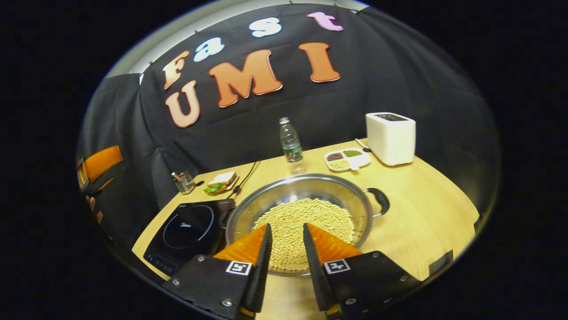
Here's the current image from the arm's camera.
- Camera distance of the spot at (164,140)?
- 0.708 meters
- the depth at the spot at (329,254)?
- 0.081 meters
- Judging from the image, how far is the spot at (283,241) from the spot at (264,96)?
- 0.684 meters
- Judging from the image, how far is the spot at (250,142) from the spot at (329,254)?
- 0.730 meters
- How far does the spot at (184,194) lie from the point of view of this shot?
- 0.530 meters
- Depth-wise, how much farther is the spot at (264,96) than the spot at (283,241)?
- 0.397 meters
